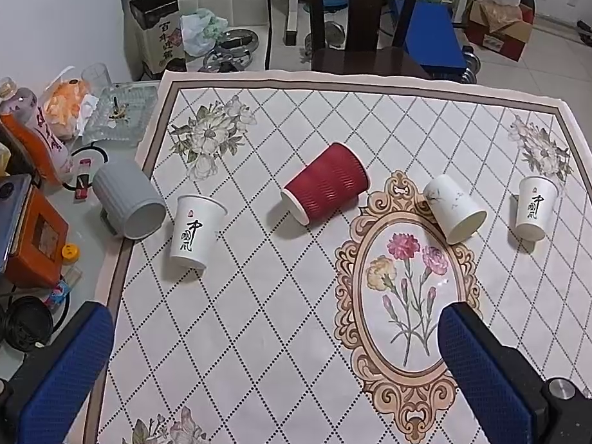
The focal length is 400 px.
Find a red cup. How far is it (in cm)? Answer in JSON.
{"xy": [324, 185], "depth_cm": 54.1}
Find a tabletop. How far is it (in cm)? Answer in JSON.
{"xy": [270, 383], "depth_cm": 45.4}
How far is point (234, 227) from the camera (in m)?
0.585
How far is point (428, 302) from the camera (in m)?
0.504
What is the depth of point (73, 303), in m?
0.523
